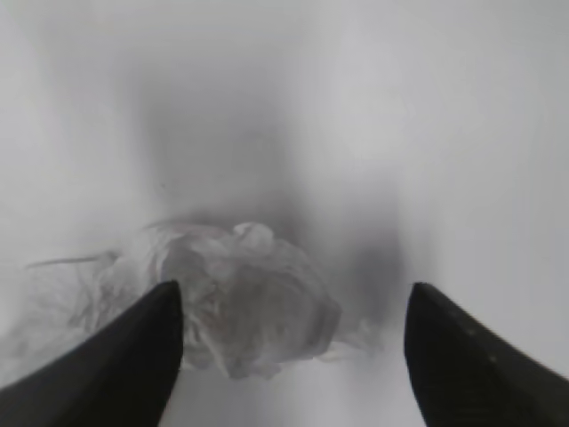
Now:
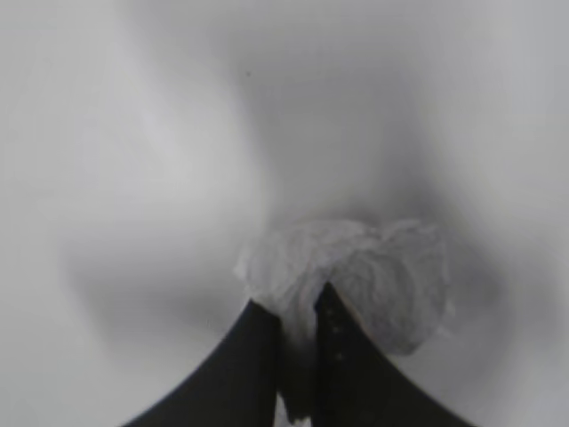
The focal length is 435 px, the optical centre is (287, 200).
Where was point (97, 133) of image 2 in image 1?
[5, 221]
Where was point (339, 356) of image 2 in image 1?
on the gripper
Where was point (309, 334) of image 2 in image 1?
on the gripper
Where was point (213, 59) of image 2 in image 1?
[134, 169]
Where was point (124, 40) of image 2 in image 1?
[50, 143]
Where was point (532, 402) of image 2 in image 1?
out of view
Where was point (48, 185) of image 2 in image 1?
out of view
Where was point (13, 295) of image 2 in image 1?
out of view
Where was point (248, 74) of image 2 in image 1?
[164, 184]
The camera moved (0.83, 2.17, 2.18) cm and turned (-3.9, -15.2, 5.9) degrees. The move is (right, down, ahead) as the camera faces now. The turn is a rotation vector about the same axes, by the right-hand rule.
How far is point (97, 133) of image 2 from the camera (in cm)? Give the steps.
In image 1: (5, 221)
Lens distortion: small
Corrected for the turn = (5, 221) rotated by (3.9, 15.2, -5.9) degrees = (150, 210)
Disparity in y = 210 − 133 = 77 px
Pixels from centre = 210 − 200 = 10 px
Depth = (focal length × move down − pixels from centre × move ahead) / disparity = (435 × 2.17 − 10 × 2.18) / 77 = (943.95 − 21.8) / 77 = 922.15 / 77 = 12.0 cm
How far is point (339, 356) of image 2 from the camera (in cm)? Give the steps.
In image 1: it moves with the camera, so can't triangulate
Estimated depth ≈ 8.2 cm
